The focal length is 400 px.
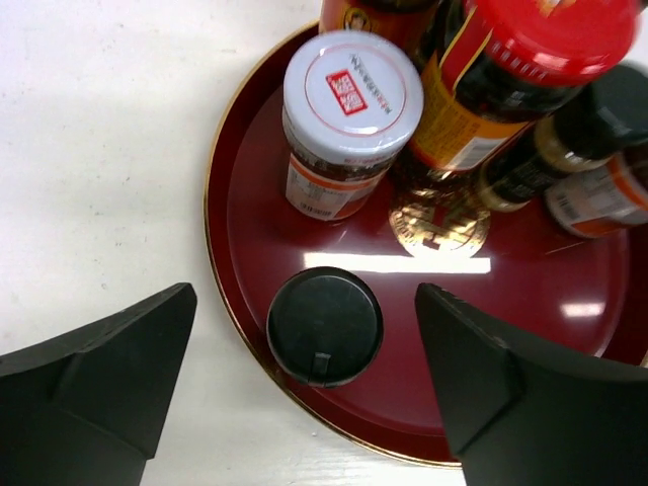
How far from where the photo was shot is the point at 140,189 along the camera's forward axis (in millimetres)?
248

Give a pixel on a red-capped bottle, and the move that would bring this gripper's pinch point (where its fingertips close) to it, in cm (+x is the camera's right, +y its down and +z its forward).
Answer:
(552, 35), offset (8.8, -9.2, -1.2)

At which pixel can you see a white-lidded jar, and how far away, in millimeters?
[351,97], 168 millimeters

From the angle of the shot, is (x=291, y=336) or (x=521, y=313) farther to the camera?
(x=521, y=313)

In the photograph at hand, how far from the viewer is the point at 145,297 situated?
0.769ft

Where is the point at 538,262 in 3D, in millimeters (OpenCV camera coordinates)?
(151, 10, 267)

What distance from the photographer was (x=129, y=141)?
25.5cm

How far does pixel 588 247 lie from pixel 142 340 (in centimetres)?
29.2

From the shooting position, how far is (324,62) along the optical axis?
0.170m

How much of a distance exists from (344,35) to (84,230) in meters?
0.187

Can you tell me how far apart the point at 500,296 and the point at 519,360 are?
20.1 cm

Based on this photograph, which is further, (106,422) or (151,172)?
(151,172)

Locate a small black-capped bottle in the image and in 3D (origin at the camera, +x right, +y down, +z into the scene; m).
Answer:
(324, 327), at (0.003, 0.027, 0.136)

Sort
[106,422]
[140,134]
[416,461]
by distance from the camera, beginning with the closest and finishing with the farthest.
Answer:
[106,422] < [416,461] < [140,134]

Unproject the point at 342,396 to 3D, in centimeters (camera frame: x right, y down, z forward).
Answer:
(1.5, 8.7, 23.1)

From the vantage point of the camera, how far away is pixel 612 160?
0.216 metres

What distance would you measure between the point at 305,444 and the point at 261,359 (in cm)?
6.1

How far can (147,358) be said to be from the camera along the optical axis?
11.1 cm

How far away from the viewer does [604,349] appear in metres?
0.255

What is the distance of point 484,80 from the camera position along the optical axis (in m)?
0.154
